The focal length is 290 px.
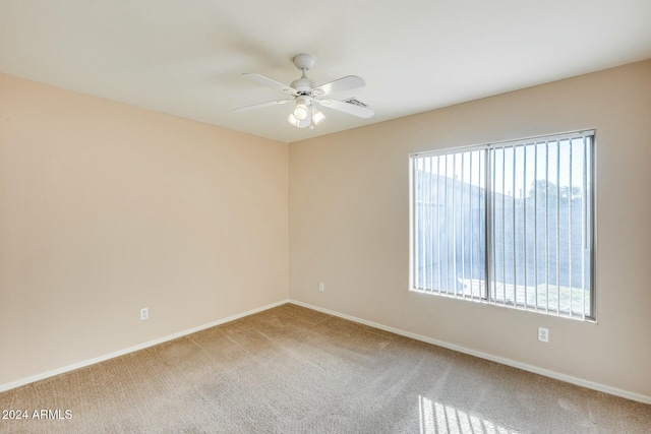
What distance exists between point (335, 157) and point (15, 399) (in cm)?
380

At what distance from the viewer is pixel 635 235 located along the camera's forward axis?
2182 mm

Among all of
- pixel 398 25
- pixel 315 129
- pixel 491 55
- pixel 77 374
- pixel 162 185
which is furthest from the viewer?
pixel 315 129

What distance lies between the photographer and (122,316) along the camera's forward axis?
294 centimetres

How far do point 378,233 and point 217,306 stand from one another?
2.26 metres

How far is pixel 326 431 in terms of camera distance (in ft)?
6.27

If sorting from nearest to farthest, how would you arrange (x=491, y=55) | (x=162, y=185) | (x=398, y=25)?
1. (x=398, y=25)
2. (x=491, y=55)
3. (x=162, y=185)

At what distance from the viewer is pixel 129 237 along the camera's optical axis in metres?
3.00

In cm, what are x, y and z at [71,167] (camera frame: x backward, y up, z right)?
(-265, 45, -231)

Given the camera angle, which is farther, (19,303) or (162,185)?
(162,185)

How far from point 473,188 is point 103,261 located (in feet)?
12.2

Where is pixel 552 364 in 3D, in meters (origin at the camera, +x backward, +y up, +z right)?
(-2.50, -1.26, 1.95)

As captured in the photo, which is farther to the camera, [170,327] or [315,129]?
[315,129]

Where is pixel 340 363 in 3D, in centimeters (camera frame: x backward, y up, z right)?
(-278, -139, 14)

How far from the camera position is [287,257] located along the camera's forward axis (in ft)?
15.4

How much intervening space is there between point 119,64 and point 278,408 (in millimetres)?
2821

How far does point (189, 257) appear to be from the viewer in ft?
11.4

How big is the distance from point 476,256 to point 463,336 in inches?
32.8

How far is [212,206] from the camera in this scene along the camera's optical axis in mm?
3691

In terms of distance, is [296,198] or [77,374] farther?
[296,198]

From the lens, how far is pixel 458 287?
3.07 metres

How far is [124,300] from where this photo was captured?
2951mm

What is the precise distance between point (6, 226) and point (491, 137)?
4.25m
